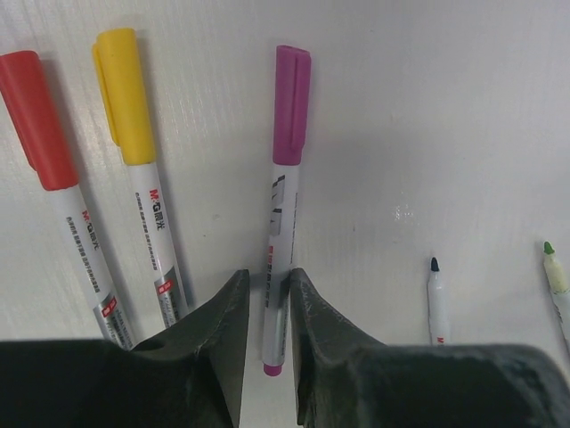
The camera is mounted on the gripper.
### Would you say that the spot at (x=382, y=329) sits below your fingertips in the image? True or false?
True.

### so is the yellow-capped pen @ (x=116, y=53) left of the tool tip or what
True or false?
True.

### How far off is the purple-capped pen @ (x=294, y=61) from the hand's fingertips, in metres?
0.084 metres.

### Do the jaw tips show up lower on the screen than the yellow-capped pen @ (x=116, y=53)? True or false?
True.

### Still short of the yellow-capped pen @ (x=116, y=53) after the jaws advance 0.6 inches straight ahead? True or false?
True.

